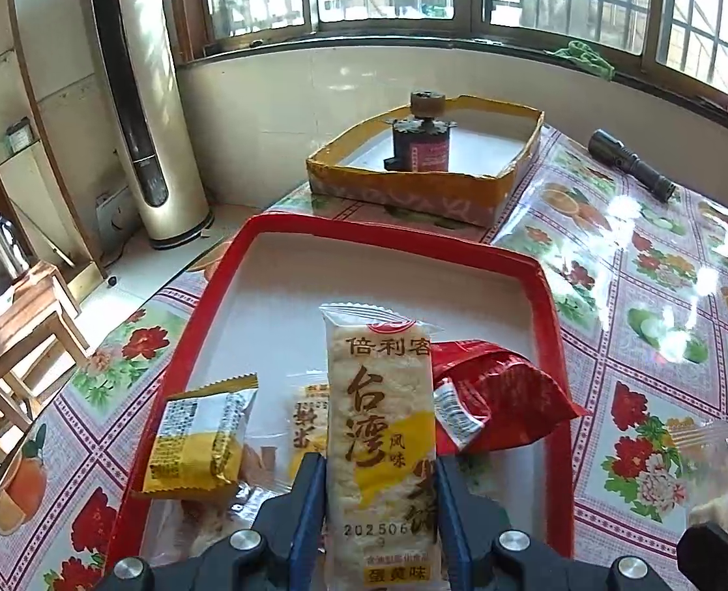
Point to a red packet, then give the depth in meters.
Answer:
[506,403], 0.158 meters

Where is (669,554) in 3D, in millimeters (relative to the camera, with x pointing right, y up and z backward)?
(180, -142, -146)

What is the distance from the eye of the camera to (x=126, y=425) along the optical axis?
19.9 centimetres

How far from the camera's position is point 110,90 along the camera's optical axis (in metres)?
1.321

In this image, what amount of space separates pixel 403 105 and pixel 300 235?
4.047 feet

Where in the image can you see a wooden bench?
[14, 337]

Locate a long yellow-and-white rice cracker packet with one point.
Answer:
[382,442]

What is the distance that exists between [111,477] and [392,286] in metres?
0.209

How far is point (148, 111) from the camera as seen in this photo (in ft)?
4.731

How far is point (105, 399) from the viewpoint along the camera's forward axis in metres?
0.214

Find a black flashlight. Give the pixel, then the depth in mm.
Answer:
[633, 165], 491 mm

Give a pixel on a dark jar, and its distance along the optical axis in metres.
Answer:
(421, 142), 0.364 metres

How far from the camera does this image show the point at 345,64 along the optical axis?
1.309 metres

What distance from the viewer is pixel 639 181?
49.6 centimetres

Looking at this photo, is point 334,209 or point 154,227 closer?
point 334,209

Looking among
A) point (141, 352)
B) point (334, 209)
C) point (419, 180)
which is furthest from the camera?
point (334, 209)

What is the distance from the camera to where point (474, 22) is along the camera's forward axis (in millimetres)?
1134

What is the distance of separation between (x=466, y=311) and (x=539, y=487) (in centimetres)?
11.8

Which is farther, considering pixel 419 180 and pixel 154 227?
pixel 154 227

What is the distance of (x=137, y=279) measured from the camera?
170.7 cm

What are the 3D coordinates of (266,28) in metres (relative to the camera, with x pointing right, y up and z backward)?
(-0.432, 1.208, -1.466)

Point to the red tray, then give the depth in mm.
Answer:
(548,311), 226 mm

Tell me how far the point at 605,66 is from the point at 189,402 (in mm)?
1316
